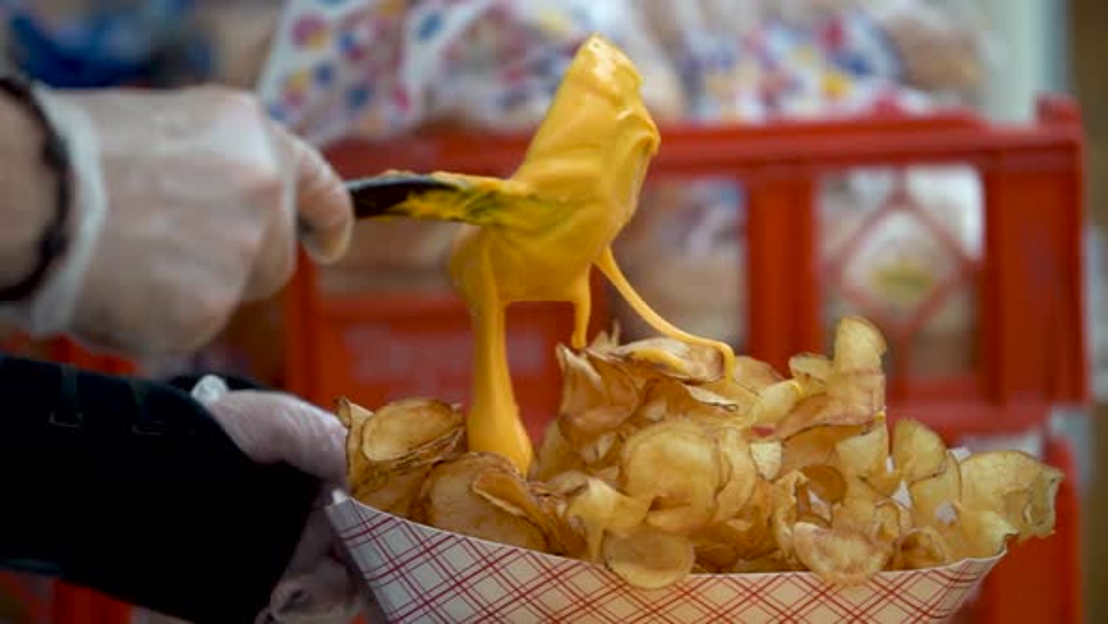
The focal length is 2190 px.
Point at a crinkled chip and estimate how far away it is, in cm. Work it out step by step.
Location: (472, 506)
Edge pixels: (427, 478), (547, 544)
Size in pixels = sqrt((547 - 427)**2 + (544 - 478)**2) = 137 px
Actual size ~ 4.9 cm
Depth = focal length * actual size / size in pixels = 2190 * 4.9 / 137 = 78.3 cm
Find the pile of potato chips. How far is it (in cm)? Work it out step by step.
Location: (710, 470)
Edge pixels: (350, 453), (1060, 482)
Size in pixels = sqrt((1060 - 350)**2 + (482 - 453)**2) = 711 px
Actual size ~ 25.3 cm
Depth = focal length * actual size / size in pixels = 2190 * 25.3 / 711 = 77.9 cm
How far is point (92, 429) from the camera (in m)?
0.825
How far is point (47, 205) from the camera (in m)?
0.813
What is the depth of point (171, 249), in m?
0.852
